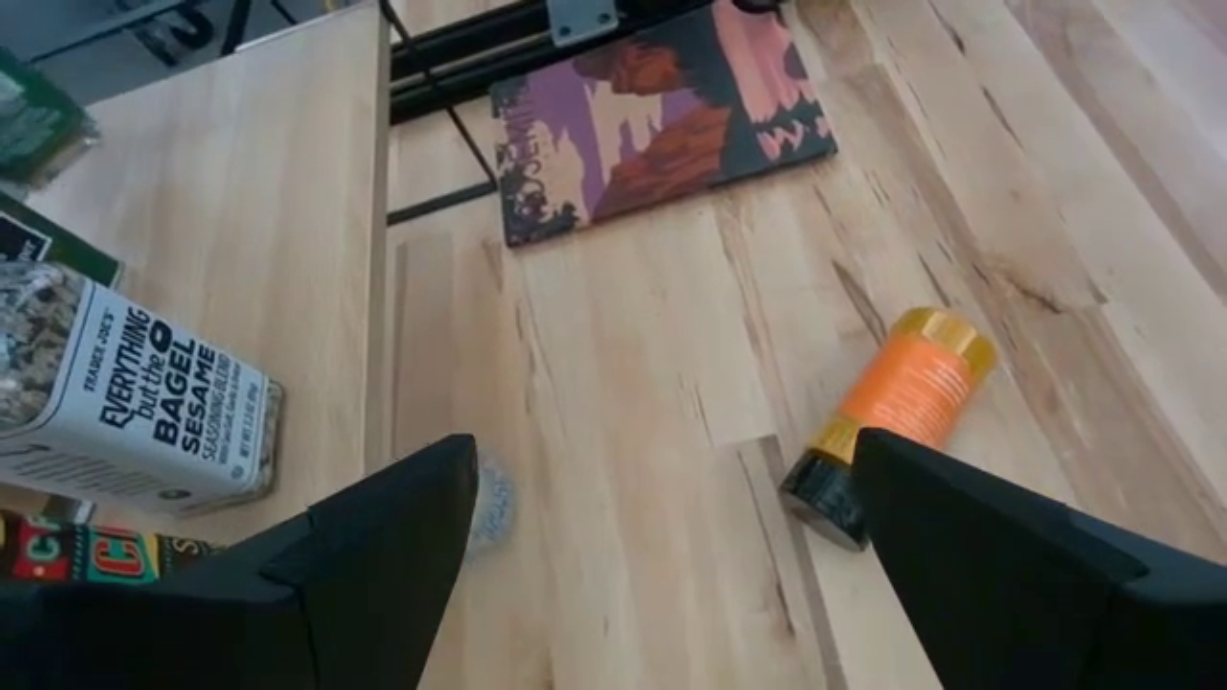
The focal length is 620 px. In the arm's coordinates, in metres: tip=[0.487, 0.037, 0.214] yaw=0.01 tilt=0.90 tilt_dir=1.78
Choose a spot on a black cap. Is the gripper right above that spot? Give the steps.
Black cap: pixel (815, 487)
Going straight down, the gripper lands at: (752, 614)
Offset right in the picture ≈ 0.033 m
Offset up in the picture ≈ 0.044 m
Picture right, in the arm's axes = (cos(yaw), sin(yaw)) = (cos(0.01), sin(0.01)) = (1.000, 0.010)
Picture up, in the arm's axes = (-sin(yaw), cos(yaw)) = (-0.010, 1.000)
Move = offset right × picture right + offset up × picture up = 0.033 × (1.000, 0.010) + 0.044 × (-0.010, 1.000) = (0.033, 0.044) m
Target = tip + move = (0.487, 0.037) + (0.033, 0.044) = (0.520, 0.081) m
Length of the move = √(0.033² + 0.044²) = 0.055 m
Lined up (within 0.02 m)? 0.055 ≥ 0.02, so no
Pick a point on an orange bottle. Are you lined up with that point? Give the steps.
Orange bottle: pixel (934, 361)
Going straight down, the gripper lands at: (752, 614)
Offset right in the picture ≈ 0.092 m
Offset up in the picture ≈ 0.094 m
Picture right, in the arm's axes = (cos(yaw), sin(yaw)) = (cos(0.01), sin(0.01)) = (1.000, 0.010)
Picture up, in the arm's axes = (-sin(yaw), cos(yaw)) = (-0.010, 1.000)
Move = offset right × picture right + offset up × picture up = 0.092 × (1.000, 0.010) + 0.094 × (-0.010, 1.000) = (0.091, 0.095) m
Target = tip + move = (0.487, 0.037) + (0.091, 0.095) = (0.578, 0.132) m
Length of the move = √(0.091² + 0.095²) = 0.132 m
Lined up (within 0.02 m)? 0.132 ≥ 0.02, so no
